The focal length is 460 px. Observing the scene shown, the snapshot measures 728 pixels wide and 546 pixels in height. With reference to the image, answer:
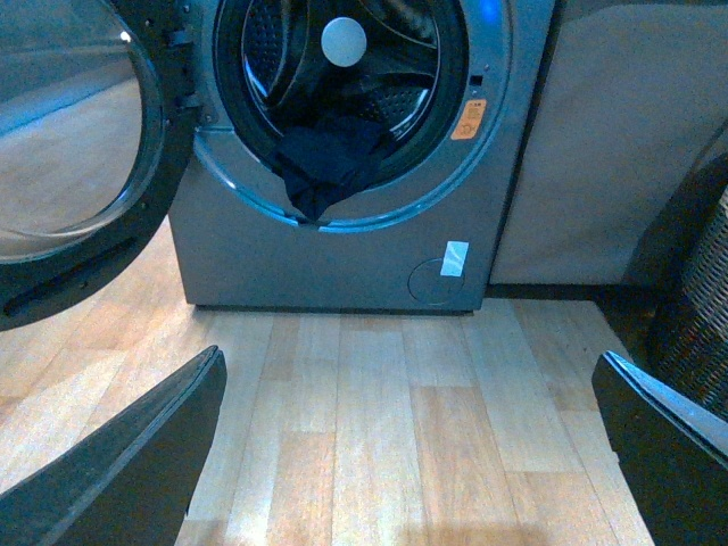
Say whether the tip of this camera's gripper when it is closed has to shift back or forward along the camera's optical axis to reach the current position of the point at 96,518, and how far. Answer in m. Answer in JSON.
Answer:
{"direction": "back", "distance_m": 0.041}

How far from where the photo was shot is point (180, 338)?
91.8 centimetres

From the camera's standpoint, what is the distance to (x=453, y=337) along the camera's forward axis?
96.7 centimetres

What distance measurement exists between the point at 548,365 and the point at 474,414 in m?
0.22

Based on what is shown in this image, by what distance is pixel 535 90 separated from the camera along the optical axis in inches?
29.55

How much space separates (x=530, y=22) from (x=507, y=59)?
0.06m

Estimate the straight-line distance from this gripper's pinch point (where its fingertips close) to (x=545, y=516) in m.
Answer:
0.69

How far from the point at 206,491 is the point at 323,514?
176 mm

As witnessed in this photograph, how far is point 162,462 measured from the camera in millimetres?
76

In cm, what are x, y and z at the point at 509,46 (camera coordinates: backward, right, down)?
(-69.0, 22.3, -35.8)

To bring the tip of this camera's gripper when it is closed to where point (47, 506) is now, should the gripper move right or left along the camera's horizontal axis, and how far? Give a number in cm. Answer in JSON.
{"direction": "left", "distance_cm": 5.1}

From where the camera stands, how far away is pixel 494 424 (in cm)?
78.7

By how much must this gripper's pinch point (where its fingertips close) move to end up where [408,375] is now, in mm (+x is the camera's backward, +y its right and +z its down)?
(-770, 77, 166)

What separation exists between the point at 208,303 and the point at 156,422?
3.127 feet

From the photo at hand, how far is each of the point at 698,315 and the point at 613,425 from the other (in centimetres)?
91.0

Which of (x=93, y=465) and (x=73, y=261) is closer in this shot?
(x=93, y=465)

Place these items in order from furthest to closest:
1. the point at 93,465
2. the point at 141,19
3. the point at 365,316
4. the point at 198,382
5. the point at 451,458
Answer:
the point at 365,316, the point at 451,458, the point at 141,19, the point at 198,382, the point at 93,465

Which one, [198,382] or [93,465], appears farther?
[198,382]

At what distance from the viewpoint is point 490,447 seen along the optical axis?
0.75m

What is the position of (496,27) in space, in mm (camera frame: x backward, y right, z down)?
(-676, 200, -378)

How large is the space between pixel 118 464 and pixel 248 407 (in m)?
0.77

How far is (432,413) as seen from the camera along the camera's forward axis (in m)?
0.80

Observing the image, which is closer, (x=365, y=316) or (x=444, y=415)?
(x=444, y=415)

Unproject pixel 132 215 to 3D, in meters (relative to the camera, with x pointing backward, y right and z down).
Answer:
(-0.704, -0.360, -0.100)

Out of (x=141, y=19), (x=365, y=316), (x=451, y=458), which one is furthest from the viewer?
(x=365, y=316)

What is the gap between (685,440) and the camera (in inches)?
2.96

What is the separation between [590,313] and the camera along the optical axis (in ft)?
3.46
